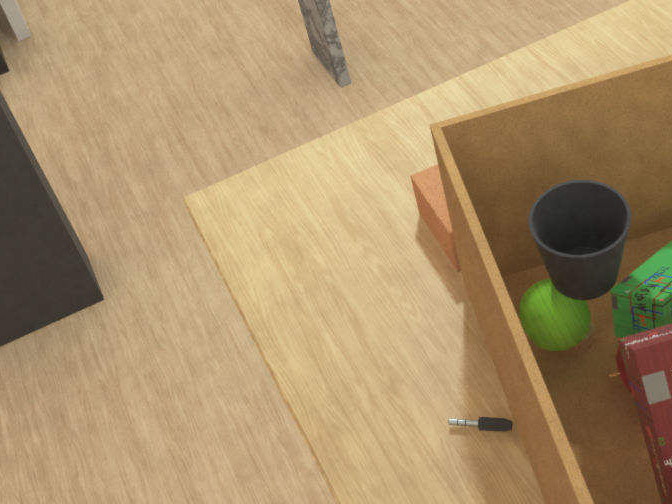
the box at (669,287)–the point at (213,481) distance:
1358 millimetres
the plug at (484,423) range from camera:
1093 millimetres
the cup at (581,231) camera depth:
1082 millimetres
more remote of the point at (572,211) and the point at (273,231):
the point at (273,231)
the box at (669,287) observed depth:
1011 millimetres
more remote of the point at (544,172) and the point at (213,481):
the point at (213,481)
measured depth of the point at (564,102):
1092 millimetres
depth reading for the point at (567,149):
1131 millimetres
